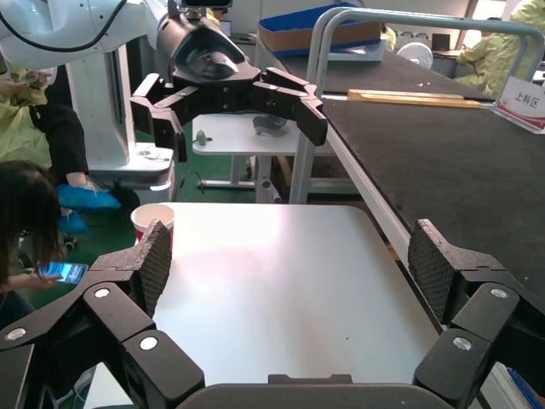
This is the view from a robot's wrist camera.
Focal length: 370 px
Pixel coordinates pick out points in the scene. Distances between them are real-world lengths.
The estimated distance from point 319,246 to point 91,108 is 166.5 centimetres.
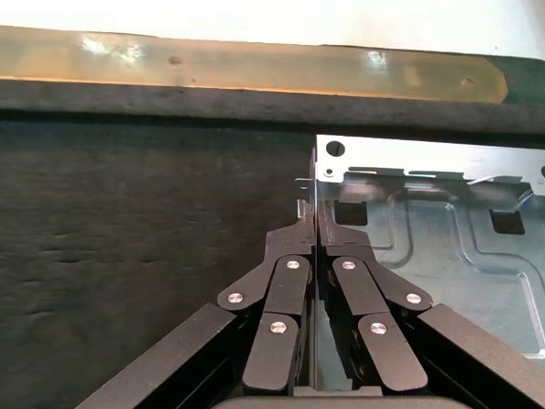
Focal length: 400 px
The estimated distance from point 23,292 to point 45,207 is 4.8 centimetres.
